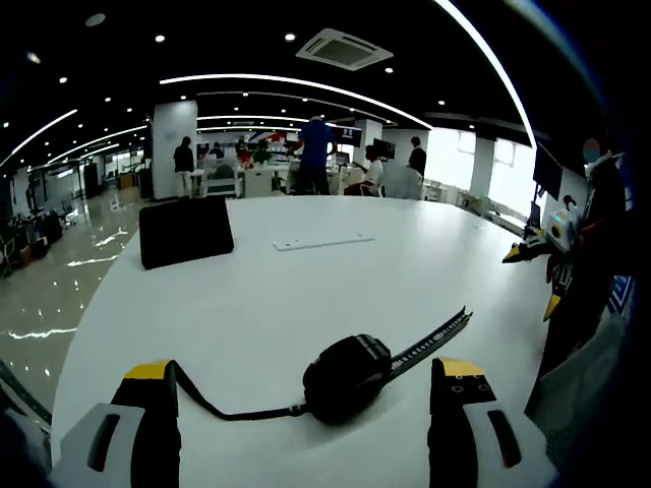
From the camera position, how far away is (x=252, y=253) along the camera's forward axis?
0.49 m

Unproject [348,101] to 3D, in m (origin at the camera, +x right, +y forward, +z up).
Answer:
(0.902, 4.590, 4.162)

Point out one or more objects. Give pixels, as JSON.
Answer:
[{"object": "ceiling light strips", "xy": [285, 79]}, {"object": "windows", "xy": [449, 158]}]

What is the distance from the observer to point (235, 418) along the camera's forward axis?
16.4cm

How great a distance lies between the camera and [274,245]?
1.772ft

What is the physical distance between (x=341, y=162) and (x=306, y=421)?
430.9cm

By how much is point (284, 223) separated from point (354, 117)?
7.22 meters

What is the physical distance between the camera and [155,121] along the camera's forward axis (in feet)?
11.04

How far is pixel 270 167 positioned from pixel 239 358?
3398 mm

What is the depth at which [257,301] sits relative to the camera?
34.3 centimetres

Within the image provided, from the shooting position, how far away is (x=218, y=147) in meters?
5.23

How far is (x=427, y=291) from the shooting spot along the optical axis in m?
0.40

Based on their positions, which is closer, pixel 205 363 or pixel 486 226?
pixel 205 363

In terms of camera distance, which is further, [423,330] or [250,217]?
[250,217]

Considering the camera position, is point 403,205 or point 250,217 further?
point 403,205

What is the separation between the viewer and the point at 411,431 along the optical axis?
15.7 centimetres

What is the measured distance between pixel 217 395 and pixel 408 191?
6.352 ft

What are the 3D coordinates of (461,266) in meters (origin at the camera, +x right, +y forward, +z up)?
(0.424, 0.518, -0.027)
